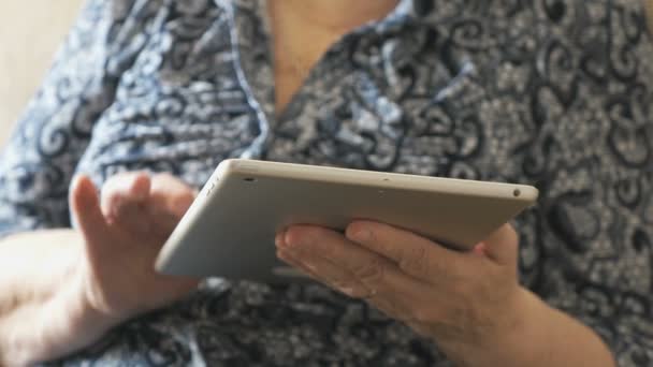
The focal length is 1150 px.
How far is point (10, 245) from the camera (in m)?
0.723
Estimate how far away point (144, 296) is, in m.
0.654
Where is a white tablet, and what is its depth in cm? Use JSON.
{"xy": [323, 201], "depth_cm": 50.4}
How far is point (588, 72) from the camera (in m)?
0.743
